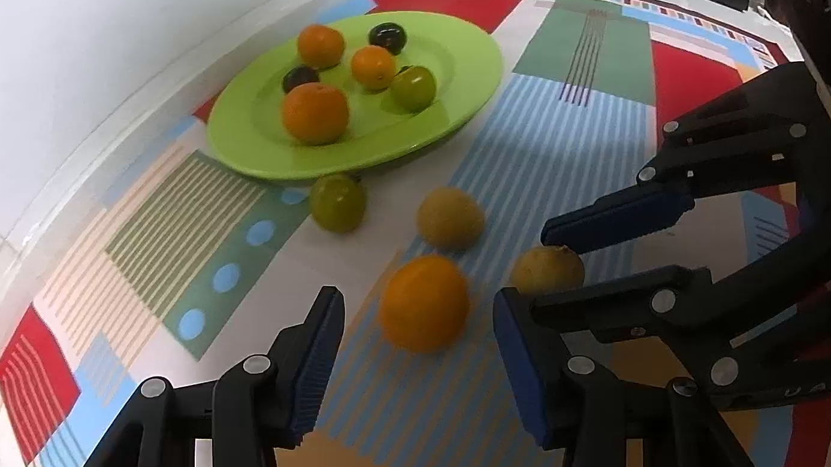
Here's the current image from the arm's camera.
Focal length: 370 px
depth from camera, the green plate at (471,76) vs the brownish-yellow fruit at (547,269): farther
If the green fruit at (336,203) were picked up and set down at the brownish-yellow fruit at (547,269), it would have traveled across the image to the right.
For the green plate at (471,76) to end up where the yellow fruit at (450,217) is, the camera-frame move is 1 in left, 4 in down and 3 in back.
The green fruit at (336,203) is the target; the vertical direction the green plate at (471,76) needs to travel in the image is down.
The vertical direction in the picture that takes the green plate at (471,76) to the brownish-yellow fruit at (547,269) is down.
